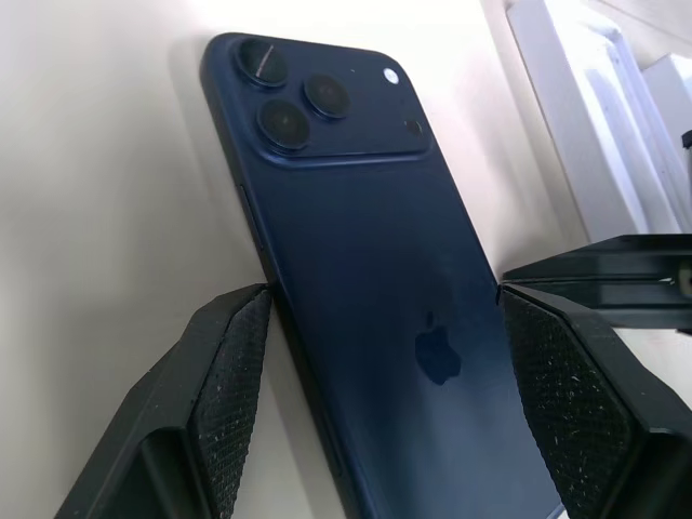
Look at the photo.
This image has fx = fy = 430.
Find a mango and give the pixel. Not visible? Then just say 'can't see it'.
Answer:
can't see it
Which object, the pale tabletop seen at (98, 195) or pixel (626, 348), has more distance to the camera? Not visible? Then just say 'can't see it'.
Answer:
The pale tabletop seen at (98, 195).
